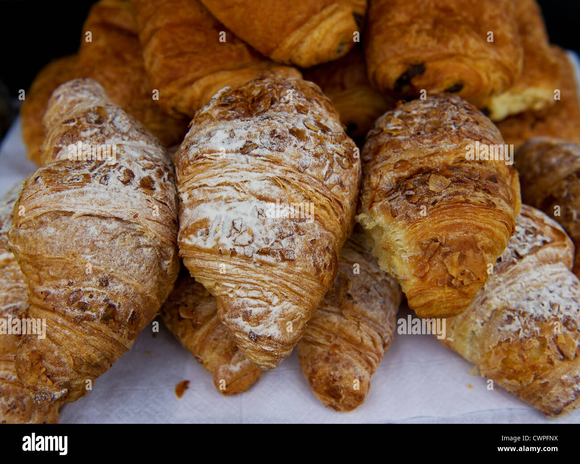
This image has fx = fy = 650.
larger camera distance the almond croissant at (x=92, y=241) or the point at (x=419, y=385): point at (x=419, y=385)
depth reading for the point at (x=47, y=391) (inches): 11.7
the point at (x=525, y=368) camera depth (inches): 13.0
the point at (x=420, y=166) distance from lens (inches): 12.3
distance between the almond croissant at (x=92, y=241) and the point at (x=525, y=368) (inches): 8.8
the point at (x=419, y=385) to the point at (x=47, y=391) dist (inches): 7.6
